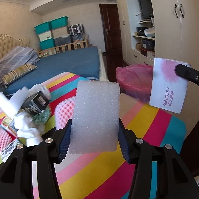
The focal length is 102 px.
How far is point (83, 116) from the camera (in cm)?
10.6
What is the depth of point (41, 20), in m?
2.843
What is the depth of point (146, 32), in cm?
125.8
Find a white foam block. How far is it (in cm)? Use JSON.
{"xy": [95, 117], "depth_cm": 10.6}
